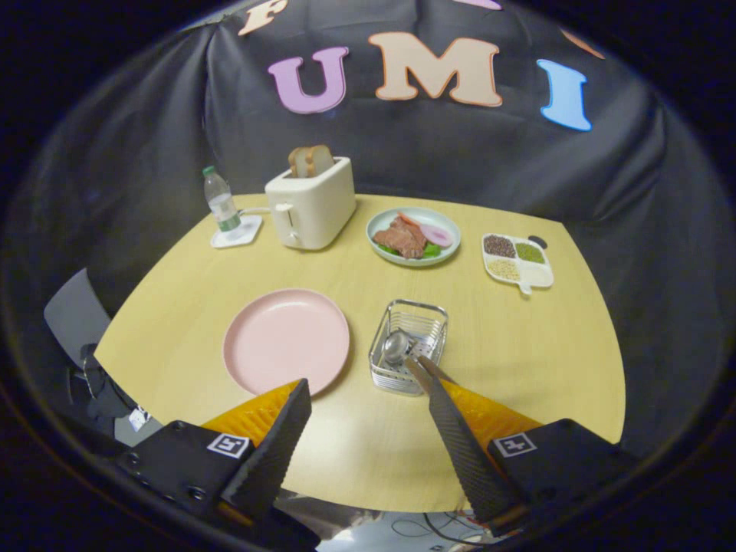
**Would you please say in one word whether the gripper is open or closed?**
Open

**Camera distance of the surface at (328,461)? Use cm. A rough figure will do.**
23 cm

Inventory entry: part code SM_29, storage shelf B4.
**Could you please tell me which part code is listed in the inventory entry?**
The part code listed is SM_29.

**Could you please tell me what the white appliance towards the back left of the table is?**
A toaster with bread

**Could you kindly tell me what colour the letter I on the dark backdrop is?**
The letter I is blue.

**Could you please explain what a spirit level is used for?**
A spirit level is used to check whether a surface is perfectly horizontal or vertical.

